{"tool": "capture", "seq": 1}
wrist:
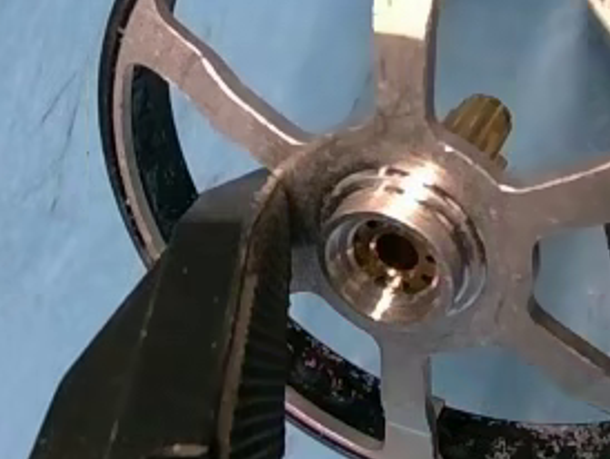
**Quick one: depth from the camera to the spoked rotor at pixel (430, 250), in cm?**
9.5 cm

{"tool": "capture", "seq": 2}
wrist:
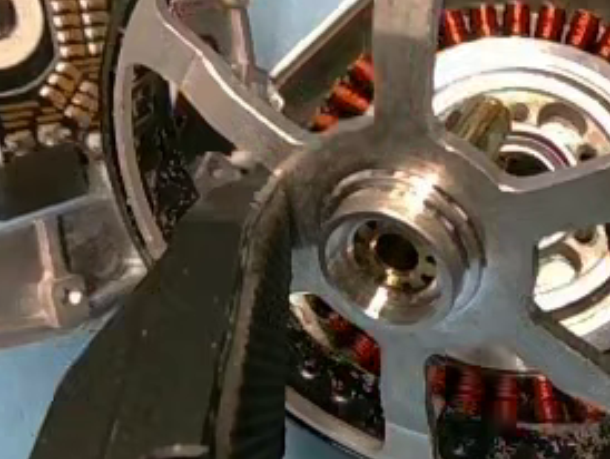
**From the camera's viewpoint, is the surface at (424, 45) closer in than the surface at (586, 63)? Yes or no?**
yes

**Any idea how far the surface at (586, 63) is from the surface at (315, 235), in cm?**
5.7 cm

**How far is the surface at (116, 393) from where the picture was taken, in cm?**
7.1 cm

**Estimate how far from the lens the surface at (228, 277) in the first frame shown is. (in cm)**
7.9 cm

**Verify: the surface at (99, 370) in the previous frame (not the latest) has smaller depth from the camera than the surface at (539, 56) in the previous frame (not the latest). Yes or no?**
yes

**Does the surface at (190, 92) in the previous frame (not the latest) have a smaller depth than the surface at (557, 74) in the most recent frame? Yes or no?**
yes

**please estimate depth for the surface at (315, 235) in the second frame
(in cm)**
11.0 cm

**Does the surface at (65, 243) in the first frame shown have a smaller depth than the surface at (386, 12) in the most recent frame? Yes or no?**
no

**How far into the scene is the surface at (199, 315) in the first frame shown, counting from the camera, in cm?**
7.5 cm

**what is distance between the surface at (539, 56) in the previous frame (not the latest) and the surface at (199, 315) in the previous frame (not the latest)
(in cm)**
11.7 cm

